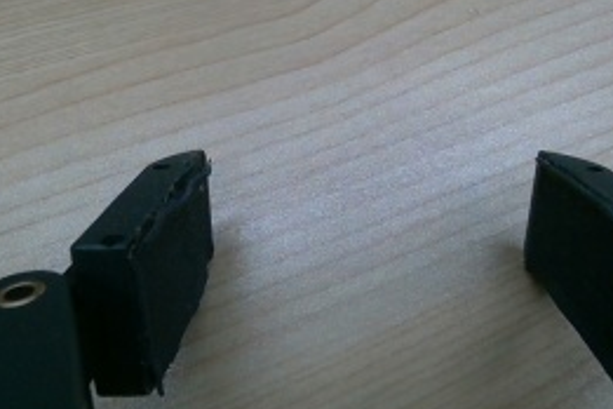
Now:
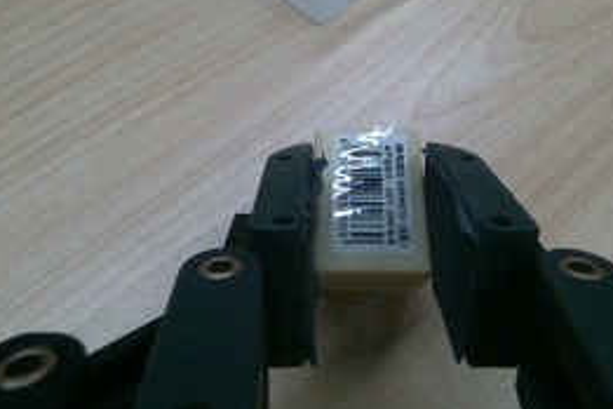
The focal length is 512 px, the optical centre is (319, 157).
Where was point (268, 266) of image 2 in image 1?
on the gripper
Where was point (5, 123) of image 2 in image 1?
[597, 91]
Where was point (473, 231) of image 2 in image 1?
on the gripper
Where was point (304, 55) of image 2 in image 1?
out of view
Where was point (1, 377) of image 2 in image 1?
on the gripper
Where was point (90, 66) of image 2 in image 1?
out of view
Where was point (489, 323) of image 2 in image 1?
on the gripper
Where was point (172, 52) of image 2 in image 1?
out of view
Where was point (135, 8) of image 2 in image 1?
out of view
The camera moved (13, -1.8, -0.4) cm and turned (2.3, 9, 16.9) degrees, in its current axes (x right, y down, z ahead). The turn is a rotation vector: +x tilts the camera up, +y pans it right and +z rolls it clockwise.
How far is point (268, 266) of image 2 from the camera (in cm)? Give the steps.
Match in image 1: it moves with the camera, so can't triangulate
Estimated depth ~ 7.6 cm
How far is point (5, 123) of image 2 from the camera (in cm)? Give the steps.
Match in image 1: (597, 91)
Lens distortion: small
With the camera's turn undone = (597, 91) rotated by (-2.3, -9, -16.9) degrees = (475, 54)
Shift in x = 475 - 5 = 470 px
Pixels from centre = 475 - 319 = 156 px
Depth = (focal length * move right - pixels from centre * move ahead) / shift = (512 * 13 - 156 * (-0.4)) / 470 = (6656 - (-62.4)) / 470 = 6718.4 / 470 = 14.3 cm
